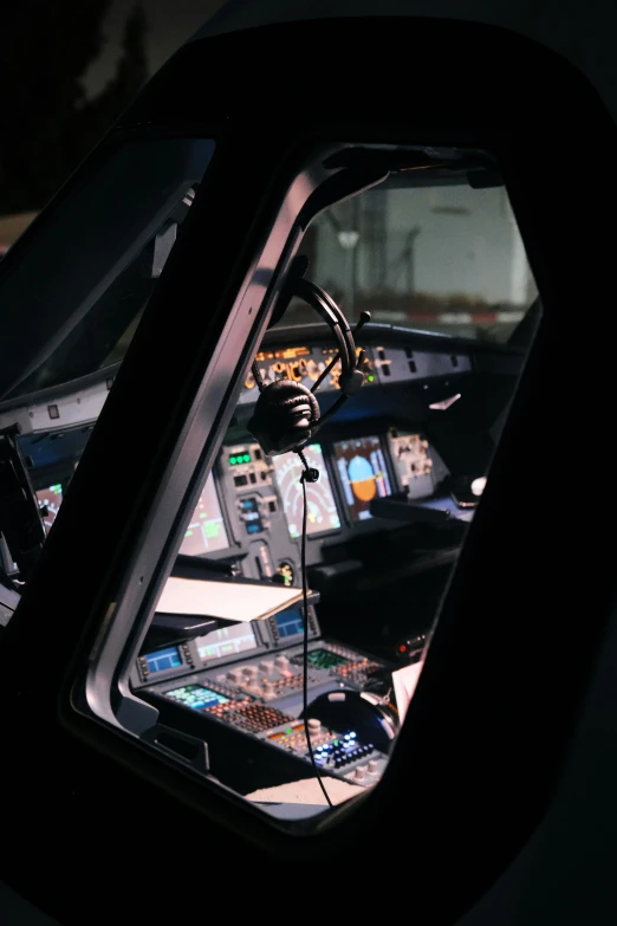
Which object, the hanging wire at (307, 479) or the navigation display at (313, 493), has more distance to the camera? navigation display
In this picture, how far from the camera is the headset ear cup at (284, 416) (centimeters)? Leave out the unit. 170.2
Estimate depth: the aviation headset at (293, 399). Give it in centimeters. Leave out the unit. 170.9
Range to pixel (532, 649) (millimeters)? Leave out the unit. 1223
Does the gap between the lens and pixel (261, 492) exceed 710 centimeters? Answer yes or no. no
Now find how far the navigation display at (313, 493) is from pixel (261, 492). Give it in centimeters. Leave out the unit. 15.0
